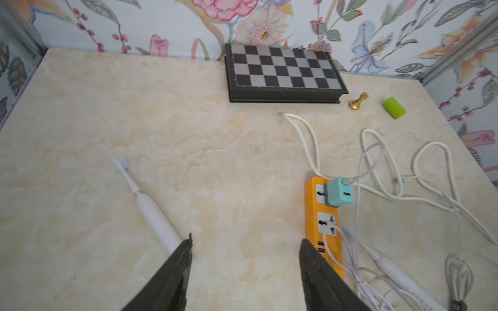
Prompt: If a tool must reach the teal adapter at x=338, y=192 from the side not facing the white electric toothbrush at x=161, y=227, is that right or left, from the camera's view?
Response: Right

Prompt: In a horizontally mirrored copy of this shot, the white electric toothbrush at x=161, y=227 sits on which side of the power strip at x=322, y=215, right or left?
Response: Right

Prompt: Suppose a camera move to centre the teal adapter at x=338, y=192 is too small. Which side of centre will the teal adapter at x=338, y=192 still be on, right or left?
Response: Right

